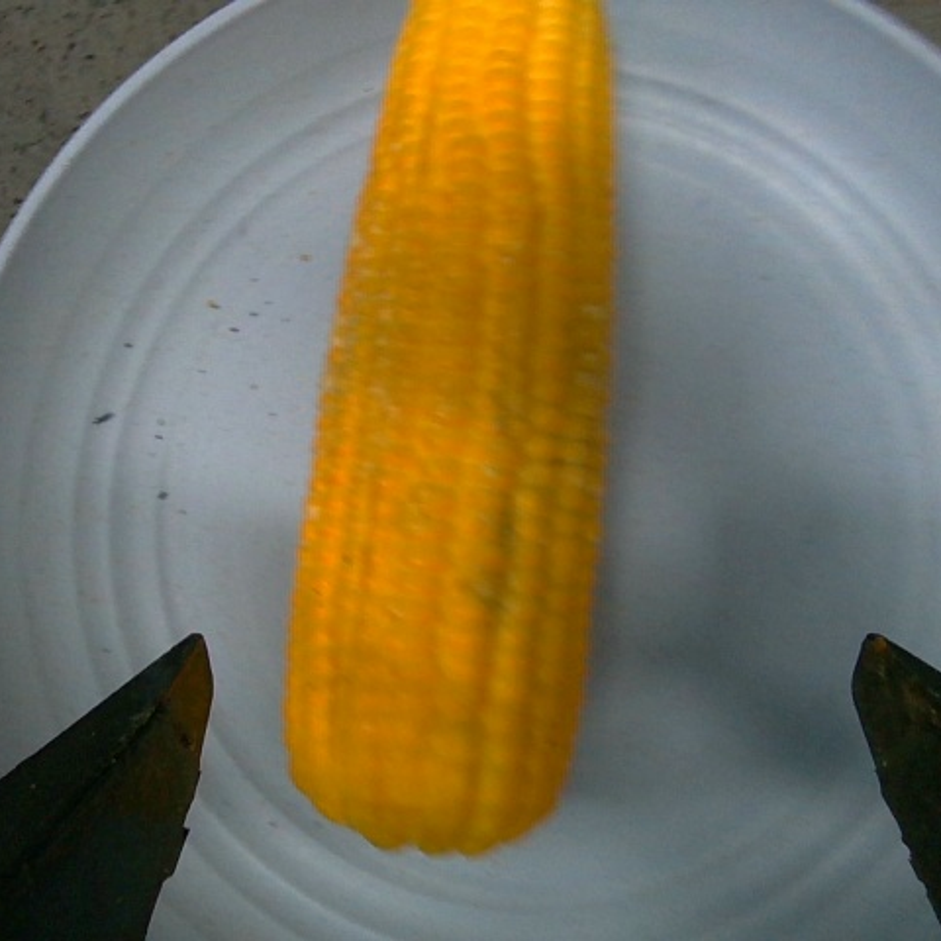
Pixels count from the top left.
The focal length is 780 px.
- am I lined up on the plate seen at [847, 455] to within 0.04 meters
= no
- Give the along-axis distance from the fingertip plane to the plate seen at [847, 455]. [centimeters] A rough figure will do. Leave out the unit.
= 7
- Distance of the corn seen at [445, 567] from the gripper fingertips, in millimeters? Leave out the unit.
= 21
